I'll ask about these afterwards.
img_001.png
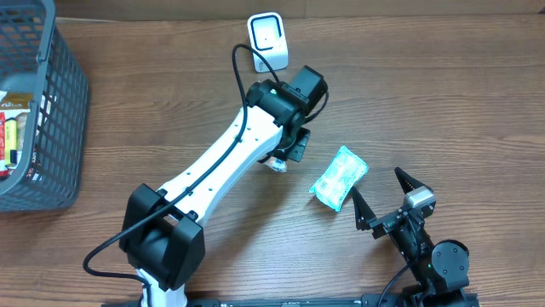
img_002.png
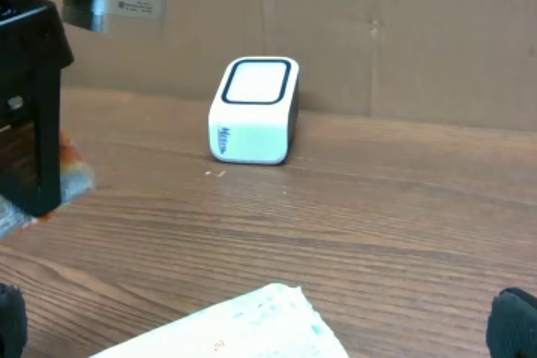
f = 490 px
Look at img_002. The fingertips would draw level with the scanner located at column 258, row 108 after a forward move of 422 millimeters.
